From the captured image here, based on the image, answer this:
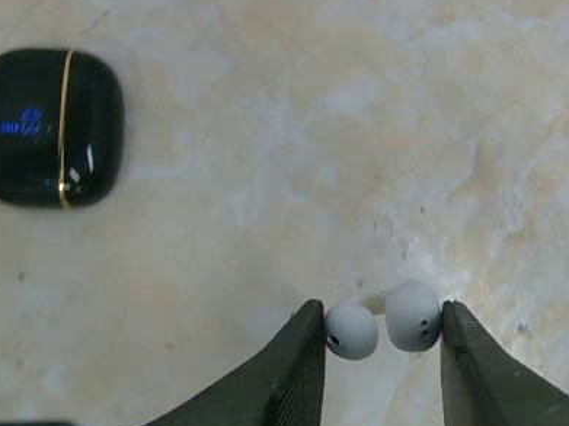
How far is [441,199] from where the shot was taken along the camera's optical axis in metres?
0.231

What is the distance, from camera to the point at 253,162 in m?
0.234

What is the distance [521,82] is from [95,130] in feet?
0.514

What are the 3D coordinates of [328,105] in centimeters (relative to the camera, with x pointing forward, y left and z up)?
(23.7, -1.7, 4.0)

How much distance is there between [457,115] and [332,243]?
69 millimetres

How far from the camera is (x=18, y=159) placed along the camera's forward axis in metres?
0.211

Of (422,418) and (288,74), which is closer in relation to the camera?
(422,418)

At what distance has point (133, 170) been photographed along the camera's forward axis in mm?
233

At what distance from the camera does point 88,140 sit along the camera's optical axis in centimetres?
21.4

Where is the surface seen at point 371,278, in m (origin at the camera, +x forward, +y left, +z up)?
(0.227, -0.032, -0.024)

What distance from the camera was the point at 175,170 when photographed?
233mm

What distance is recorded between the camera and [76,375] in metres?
0.222

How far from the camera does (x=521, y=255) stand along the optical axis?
0.747ft

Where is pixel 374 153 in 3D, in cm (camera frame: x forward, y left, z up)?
(23.4, -3.4, 2.2)

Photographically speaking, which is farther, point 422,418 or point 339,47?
point 339,47

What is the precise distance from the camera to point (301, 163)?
233 mm

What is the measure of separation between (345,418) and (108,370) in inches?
3.25

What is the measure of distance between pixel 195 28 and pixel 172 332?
11.1 cm

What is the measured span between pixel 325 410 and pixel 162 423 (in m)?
0.148

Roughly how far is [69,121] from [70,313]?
65 millimetres
